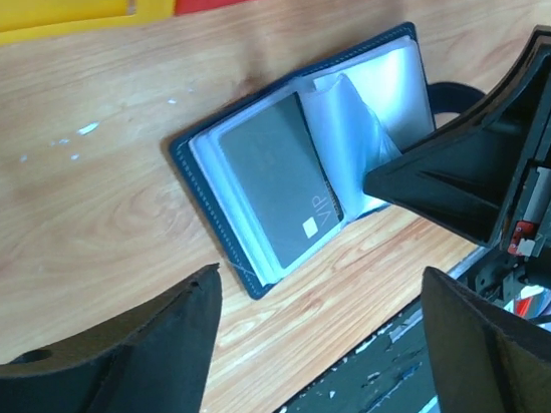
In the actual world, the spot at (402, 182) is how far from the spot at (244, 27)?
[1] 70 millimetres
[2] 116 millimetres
[2] 116 millimetres
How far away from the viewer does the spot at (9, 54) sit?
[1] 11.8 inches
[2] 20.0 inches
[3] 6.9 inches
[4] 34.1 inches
[3] 6.9 inches
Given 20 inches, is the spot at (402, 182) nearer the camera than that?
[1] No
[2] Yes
[2] Yes
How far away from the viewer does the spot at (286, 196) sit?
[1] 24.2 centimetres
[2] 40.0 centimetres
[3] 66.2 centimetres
[1] 24.2 centimetres
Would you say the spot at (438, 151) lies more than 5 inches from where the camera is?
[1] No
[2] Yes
[2] Yes
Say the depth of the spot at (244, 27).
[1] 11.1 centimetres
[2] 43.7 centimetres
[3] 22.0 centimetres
[3] 22.0 centimetres
